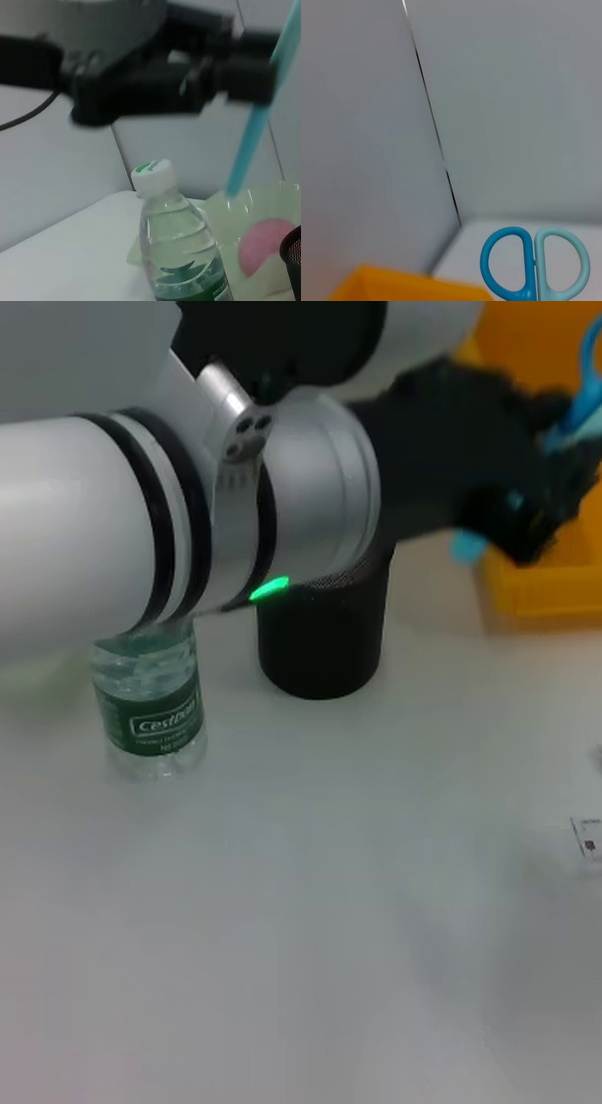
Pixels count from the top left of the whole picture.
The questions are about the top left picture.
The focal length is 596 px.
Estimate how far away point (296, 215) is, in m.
0.644
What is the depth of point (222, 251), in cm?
67.1
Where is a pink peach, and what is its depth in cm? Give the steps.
Pixel: (267, 242)
Edges: (239, 265), (285, 220)
Size in the image = sqrt((285 - 239)**2 + (265 - 220)**2) = 64 px
Real size ~ 6.2 cm
Depth = focal length * real size / size in the image = 596 * 6.2 / 64 = 57.7 cm
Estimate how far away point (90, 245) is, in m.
0.846
